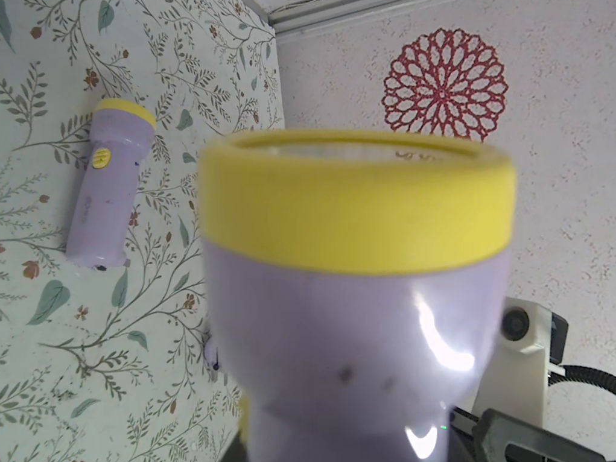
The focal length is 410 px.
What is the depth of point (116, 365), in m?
0.318
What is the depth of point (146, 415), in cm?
34.1
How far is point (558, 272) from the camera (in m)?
0.646
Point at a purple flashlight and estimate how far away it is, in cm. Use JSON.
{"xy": [121, 120], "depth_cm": 30.2}
